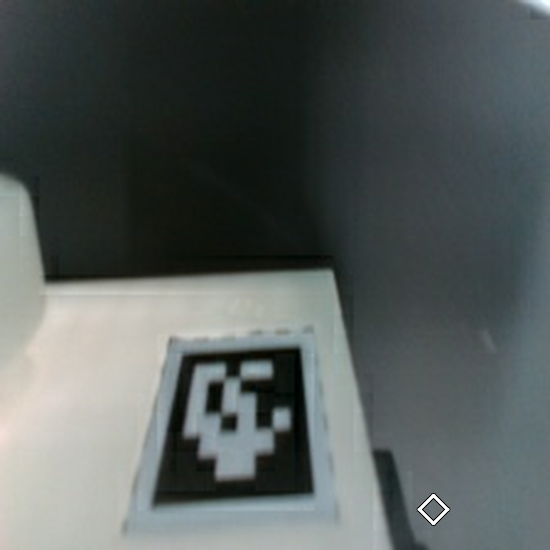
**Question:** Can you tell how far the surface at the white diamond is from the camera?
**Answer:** 10.9cm

